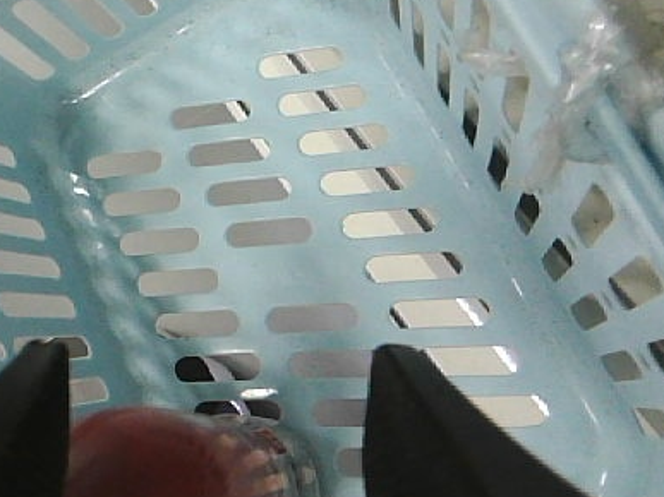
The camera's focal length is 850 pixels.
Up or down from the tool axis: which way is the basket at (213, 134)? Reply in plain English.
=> You'd move down.
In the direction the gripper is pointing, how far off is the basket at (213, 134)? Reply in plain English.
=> Close to 23.5 centimeters.
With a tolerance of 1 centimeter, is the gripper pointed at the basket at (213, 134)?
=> Nope.
